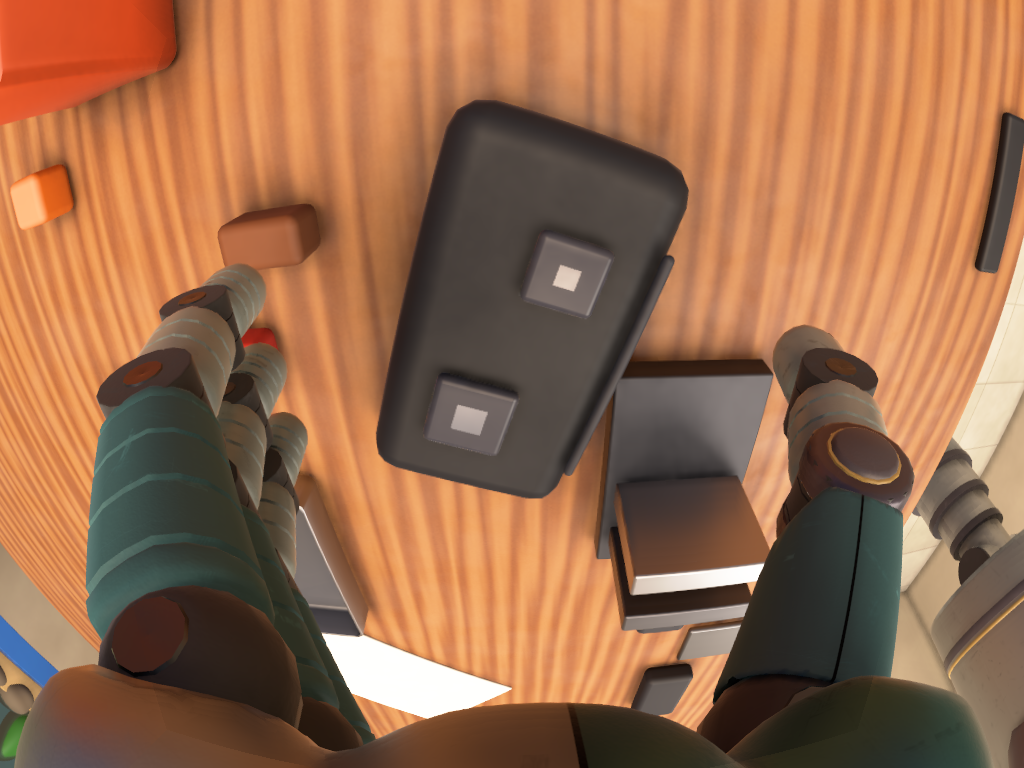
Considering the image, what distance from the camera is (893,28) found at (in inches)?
7.27

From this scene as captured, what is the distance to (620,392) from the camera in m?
0.298

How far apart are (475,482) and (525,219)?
0.528 feet

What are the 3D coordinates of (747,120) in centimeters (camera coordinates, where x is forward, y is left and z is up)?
(22.7, -12.5, 14.0)

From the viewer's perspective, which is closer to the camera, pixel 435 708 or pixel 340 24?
pixel 340 24

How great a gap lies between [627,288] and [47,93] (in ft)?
0.998

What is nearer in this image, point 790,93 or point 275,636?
point 275,636

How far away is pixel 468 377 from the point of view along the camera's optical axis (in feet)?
0.865

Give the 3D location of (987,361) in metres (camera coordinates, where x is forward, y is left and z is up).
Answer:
(1.178, -1.582, 0.075)

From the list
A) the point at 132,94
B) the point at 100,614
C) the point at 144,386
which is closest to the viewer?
the point at 100,614

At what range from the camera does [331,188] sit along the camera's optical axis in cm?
25.2

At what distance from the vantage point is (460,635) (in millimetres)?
488

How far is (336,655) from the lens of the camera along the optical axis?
0.524 metres

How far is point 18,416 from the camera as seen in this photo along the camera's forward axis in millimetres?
346

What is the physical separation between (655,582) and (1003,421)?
2086mm

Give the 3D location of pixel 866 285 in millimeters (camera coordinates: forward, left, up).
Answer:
(275, -232, 64)

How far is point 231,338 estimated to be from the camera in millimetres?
146

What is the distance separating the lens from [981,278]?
26.4 cm

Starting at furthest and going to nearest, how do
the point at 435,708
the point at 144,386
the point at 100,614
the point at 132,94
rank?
the point at 435,708 > the point at 132,94 > the point at 144,386 > the point at 100,614

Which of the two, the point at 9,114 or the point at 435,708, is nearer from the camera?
the point at 9,114

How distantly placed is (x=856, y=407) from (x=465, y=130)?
0.184 m

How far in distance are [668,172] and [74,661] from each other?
248.9 cm

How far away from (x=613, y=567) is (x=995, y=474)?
7.070ft
